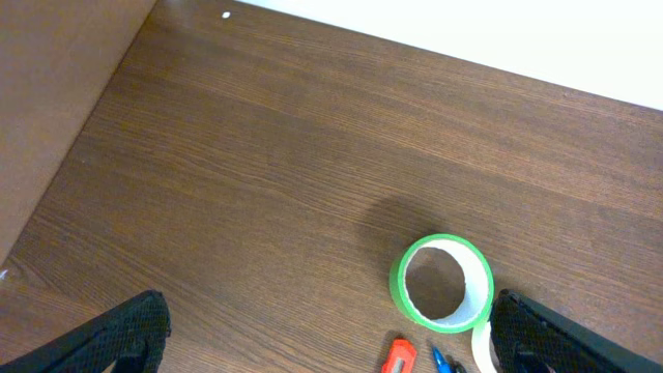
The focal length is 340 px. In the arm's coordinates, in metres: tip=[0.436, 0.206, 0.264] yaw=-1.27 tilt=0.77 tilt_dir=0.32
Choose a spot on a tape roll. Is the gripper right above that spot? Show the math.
Tape roll: pixel (472, 310)
Going straight down, the gripper lands at: (333, 299)
Error right in the image ≈ 0.134 m
Error up in the image ≈ -0.008 m
Image right, in the arm's axes = (cos(yaw), sin(yaw)) = (cos(-1.27), sin(-1.27)) = (0.296, -0.955)
Image up, in the arm's axes = (-sin(yaw), cos(yaw)) = (0.955, 0.296)
Move = error right * image right + error up * image up = 0.134 * (0.296, -0.955) + (-0.008) * (0.955, 0.296) = (0.032, -0.130) m
New position = tip + move = (0.436, 0.206) + (0.032, -0.130) = (0.468, 0.076) m
Length of the move = sqrt(0.032^2 + (-0.130)^2) = 0.134 m
Lined up (within 0.02 m)? 0.134 >= 0.02, so no
